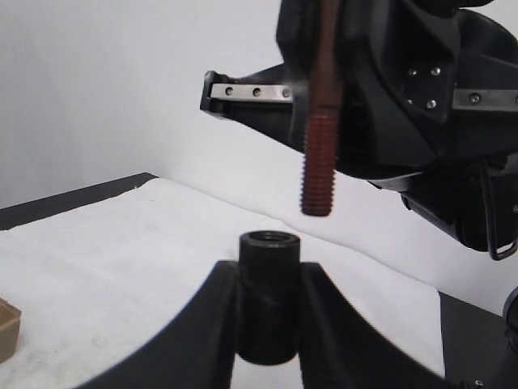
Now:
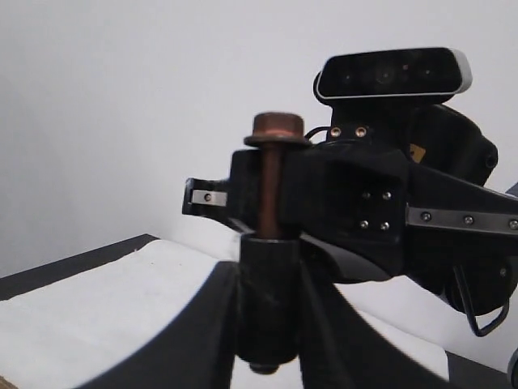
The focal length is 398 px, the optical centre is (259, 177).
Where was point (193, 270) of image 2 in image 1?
[192, 208]
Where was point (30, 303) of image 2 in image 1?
[30, 234]
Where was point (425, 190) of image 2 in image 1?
moved
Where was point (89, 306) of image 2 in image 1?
[90, 239]
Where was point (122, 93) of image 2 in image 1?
[118, 22]
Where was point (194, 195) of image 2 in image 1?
moved
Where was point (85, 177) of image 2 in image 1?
[82, 112]
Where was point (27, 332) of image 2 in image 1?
[28, 261]
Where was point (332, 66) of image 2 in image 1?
moved
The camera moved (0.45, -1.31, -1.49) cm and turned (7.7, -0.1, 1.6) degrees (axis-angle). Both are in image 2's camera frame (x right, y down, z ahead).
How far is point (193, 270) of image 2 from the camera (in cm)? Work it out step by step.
Match in image 1: (192, 208)
Lens distortion: small
With the camera's turn undone = (192, 208) rotated by (-7.7, 0.1, -1.6) degrees = (193, 265)
Parallax in y = 265 - 270 = -5 px, too small to triangulate
Estimated depth ~ 78.9 cm
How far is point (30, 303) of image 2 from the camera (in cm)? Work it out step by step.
Match in image 1: (30, 234)
Lens distortion: small
With the camera's turn undone = (30, 234) rotated by (-7.7, 0.1, -1.6) degrees = (27, 297)
Parallax in y = 297 - 303 = -6 px, too small to triangulate
Estimated depth ~ 56.1 cm
